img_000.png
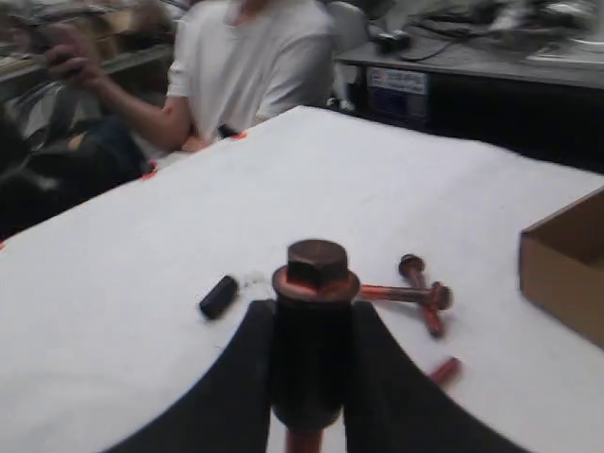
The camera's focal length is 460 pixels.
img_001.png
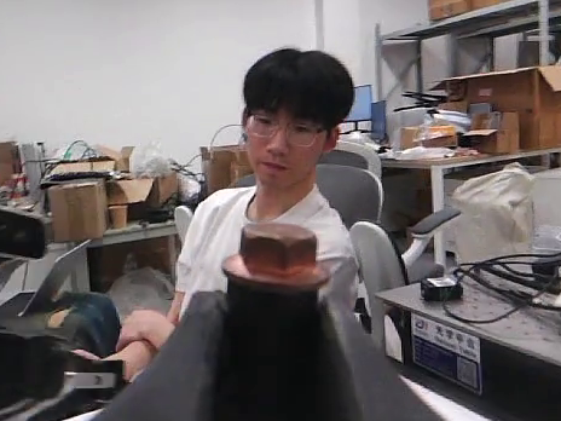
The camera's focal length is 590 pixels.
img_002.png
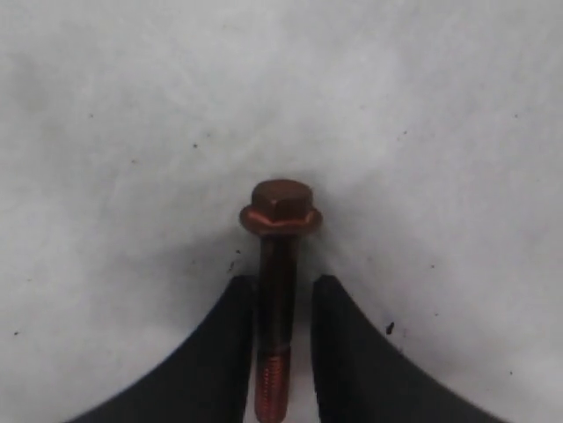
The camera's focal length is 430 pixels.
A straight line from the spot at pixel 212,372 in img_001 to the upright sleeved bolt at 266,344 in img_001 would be 1.9 centimetres long.
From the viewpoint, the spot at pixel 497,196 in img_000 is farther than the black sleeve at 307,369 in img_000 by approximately 29.6 centimetres.
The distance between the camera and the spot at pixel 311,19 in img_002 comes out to 10.7 centimetres.
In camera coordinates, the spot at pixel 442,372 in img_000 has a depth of 26.6 centimetres.
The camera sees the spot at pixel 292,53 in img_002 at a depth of 10.9 centimetres.
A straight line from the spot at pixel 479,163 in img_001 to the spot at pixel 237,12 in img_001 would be 186.2 centimetres long.
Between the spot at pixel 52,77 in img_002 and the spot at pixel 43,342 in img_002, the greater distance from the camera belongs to the spot at pixel 43,342 in img_002.
